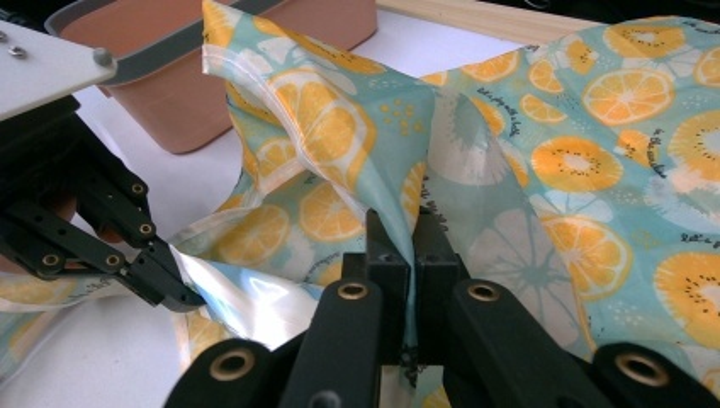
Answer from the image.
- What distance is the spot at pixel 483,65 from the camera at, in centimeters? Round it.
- 28 cm.
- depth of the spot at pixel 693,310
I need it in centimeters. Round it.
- 16 cm or so.
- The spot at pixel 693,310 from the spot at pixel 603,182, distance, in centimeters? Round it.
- ~8 cm
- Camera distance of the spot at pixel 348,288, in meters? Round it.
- Close to 0.07 m.
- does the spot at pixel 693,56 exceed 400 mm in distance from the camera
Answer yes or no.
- No.
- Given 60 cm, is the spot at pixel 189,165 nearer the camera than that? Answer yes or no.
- Yes.
